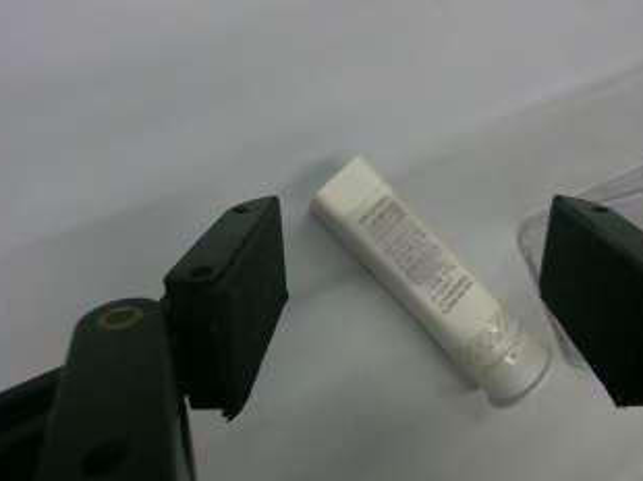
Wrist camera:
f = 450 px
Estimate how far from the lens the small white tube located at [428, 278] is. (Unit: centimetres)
around 13.1 centimetres
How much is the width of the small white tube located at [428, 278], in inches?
around 0.8 inches
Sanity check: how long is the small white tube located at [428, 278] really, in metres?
around 0.086 metres
